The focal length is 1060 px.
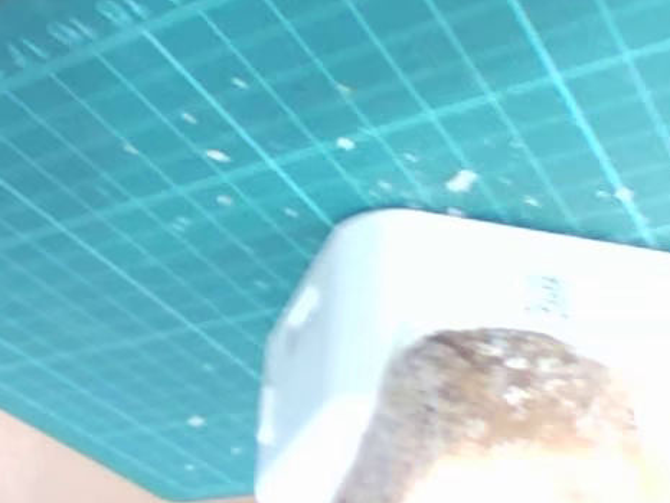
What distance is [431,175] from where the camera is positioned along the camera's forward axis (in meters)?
0.269

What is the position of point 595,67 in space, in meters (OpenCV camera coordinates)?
(0.053, -0.038, 0.234)

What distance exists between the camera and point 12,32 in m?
0.226

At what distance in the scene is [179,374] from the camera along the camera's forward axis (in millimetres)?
373

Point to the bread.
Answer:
[489,423]

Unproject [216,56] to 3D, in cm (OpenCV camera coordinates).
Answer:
(-2.5, -4.2, 23.2)

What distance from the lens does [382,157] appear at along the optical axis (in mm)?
263

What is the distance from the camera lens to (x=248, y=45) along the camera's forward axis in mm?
229

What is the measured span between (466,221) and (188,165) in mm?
73

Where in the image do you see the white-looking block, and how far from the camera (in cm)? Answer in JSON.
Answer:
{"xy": [399, 294], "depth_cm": 27.0}

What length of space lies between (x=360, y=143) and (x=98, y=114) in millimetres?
63

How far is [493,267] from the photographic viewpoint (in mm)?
280

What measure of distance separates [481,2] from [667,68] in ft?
0.140

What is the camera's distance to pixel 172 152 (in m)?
0.263

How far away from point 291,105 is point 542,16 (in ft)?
0.187

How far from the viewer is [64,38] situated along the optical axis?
228 millimetres
